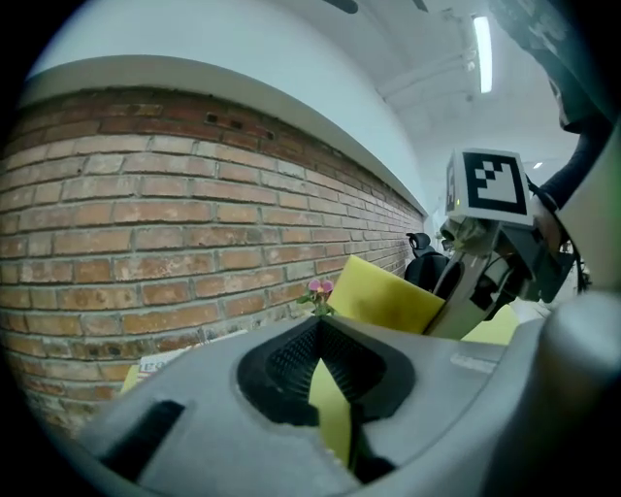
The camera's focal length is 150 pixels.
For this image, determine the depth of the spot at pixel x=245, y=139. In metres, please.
0.362 metres.
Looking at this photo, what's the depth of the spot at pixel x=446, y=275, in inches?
Approximately 5.7 inches.
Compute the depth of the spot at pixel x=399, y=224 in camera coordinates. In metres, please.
Maybe 1.238 metres.
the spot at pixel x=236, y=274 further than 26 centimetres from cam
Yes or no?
yes
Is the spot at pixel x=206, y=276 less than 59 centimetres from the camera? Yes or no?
yes
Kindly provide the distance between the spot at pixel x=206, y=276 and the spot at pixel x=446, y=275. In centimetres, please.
Close to 43.6 centimetres.
